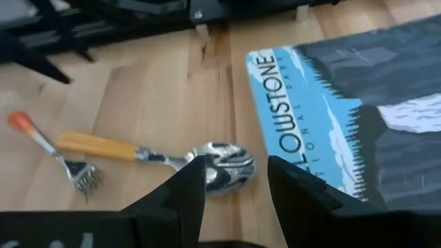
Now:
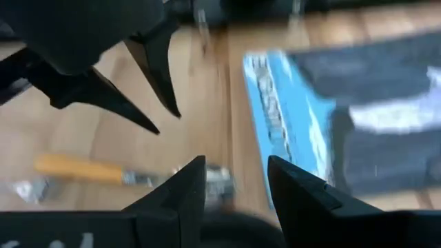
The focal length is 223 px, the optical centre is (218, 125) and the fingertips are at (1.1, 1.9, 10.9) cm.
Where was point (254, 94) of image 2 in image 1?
[260, 96]
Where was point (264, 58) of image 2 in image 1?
[270, 54]
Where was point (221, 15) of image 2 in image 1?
[220, 12]
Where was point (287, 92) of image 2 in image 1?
[300, 92]
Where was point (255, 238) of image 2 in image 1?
out of view
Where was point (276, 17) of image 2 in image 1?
[282, 9]
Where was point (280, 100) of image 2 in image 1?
[292, 101]
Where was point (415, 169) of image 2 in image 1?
out of view
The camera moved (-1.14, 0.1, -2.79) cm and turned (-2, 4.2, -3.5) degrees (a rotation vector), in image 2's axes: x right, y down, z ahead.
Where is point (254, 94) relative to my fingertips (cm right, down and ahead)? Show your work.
Match in image 1: (260, 96)
Lens distortion: small
With the camera's turn undone = (260, 96) rotated by (2, -4.2, 3.5) degrees = (245, 91)
Disparity in x = 245 − 254 = -9 px, too small to triangulate
Depth by eye ≈ 21.0 cm
Right of the camera = (x − centre x) × depth ÷ focal length = (254 − 218) × 21.0 ÷ 223 = 3.4 cm
Down from the camera = (y − centre y) × depth ÷ focal length = (94 − 125) × 21.0 ÷ 223 = -2.9 cm
Offset = (right, down, depth) − fingertips = (3.4, -2.9, 21.0) − (1.1, 1.9, 10.9) = (2.3, -4.8, 10.1) cm
Between the fingers? no
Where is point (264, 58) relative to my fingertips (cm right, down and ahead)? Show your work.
Match in image 1: (270, 54)
Lens distortion: small
With the camera's turn undone = (270, 54) rotated by (2, -4.2, 3.5) degrees = (258, 49)
Disparity in y = 49 − 58 = -9 px, too small to triangulate
Depth by eye ≈ 22.9 cm
Right of the camera = (x − centre x) × depth ÷ focal length = (264 − 218) × 22.9 ÷ 223 = 4.7 cm
Down from the camera = (y − centre y) × depth ÷ focal length = (58 − 125) × 22.9 ÷ 223 = -6.9 cm
Offset = (right, down, depth) − fingertips = (4.7, -6.9, 22.9) − (1.1, 1.9, 10.9) = (3.6, -8.8, 12.0) cm
Between the fingers? no
